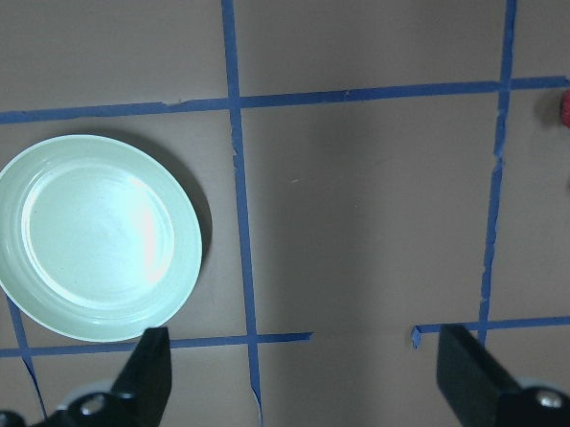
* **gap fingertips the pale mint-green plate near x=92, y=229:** 323mm
